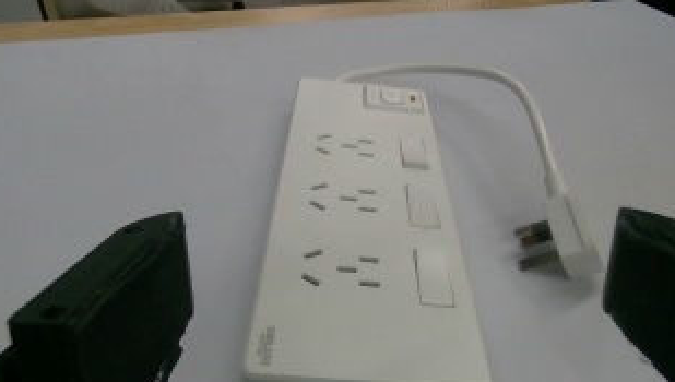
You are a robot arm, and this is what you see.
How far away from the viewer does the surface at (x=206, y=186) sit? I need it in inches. 10.1 in
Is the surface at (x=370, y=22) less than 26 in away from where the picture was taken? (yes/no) yes
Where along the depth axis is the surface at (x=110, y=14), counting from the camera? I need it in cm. 171.1 cm
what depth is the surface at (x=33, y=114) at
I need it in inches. 11.5 in
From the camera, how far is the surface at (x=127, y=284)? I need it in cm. 7.0 cm
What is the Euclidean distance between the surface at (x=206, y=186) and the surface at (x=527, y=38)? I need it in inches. 15.3 in
